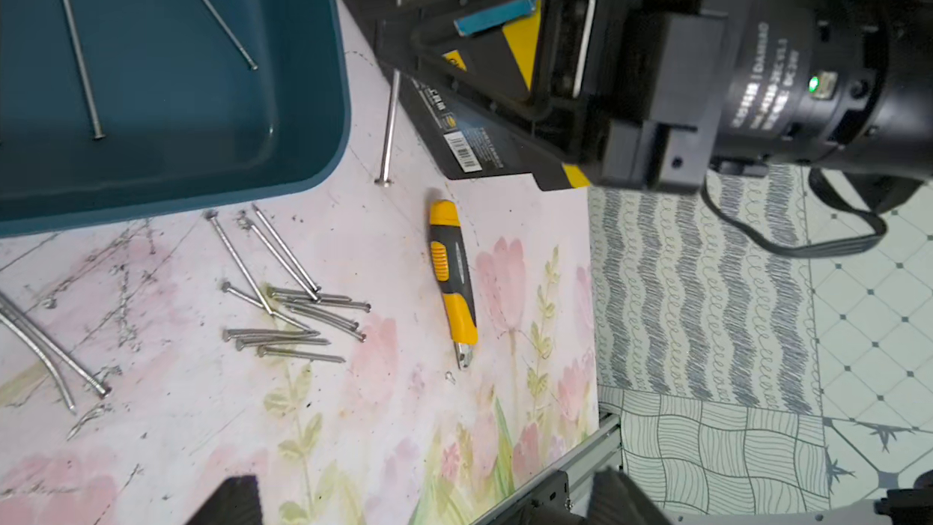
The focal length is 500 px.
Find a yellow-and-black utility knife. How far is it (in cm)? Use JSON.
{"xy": [446, 240], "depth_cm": 45.7}
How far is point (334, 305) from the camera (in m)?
0.38
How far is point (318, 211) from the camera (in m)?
0.37
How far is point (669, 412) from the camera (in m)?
0.76
